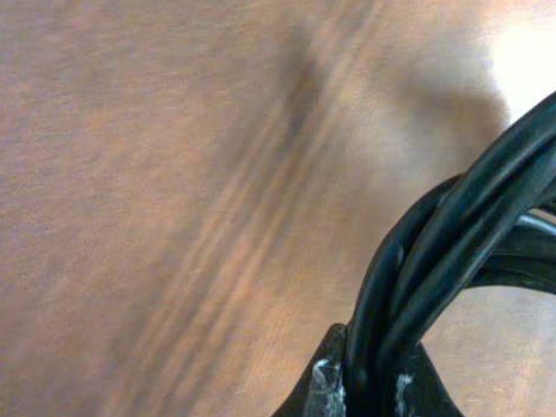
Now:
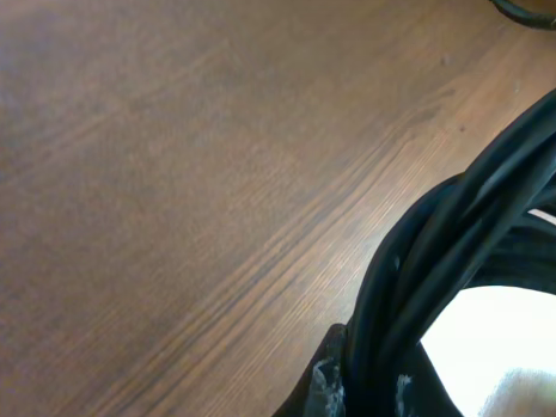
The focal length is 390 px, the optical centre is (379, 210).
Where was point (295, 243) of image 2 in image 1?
[314, 95]
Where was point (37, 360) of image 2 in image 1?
[53, 311]
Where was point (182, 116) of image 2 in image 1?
out of view
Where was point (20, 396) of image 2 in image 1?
[54, 352]
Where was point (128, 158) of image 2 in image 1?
[52, 40]
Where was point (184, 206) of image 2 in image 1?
[152, 85]
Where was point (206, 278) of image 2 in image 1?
[215, 170]
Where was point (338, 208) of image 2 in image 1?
[357, 35]
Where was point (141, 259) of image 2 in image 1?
[125, 167]
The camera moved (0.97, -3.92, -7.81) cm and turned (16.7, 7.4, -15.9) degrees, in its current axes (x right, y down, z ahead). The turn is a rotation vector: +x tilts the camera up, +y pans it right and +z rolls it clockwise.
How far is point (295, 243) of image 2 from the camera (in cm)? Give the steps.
Match in image 1: (314, 95)
Lens distortion: small
With the camera's turn undone = (314, 95) rotated by (-16.7, -7.4, 15.9) degrees = (284, 189)
Parallax in y = 189 - 243 = -54 px
Pixels from centre = 189 - 210 = -21 px
Depth = (focal length * move down - pixels from centre * move ahead) / parallax = (390 * (-3.92) - (-21) * (-7.81)) / (-54) = (-1528.8 - 164.01) / (-54) = -1692.81 / (-54) = 31.3 cm
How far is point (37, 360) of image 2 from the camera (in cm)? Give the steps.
Match in image 1: (53, 311)
Lens distortion: small
With the camera's turn undone = (53, 311) rotated by (-16.7, -7.4, 15.9) degrees = (-121, 338)
Parallax in x = -121 - 37 = -158 px
Pixels from centre = -121 - 379 = -500 px
Depth = (focal length * move right - pixels from centre * move ahead) / parallax = (390 * 0.97 - (-500) * (-7.81)) / (-158) = (378.3 - 3905) / (-158) = -3526.7 / (-158) = 22.3 cm
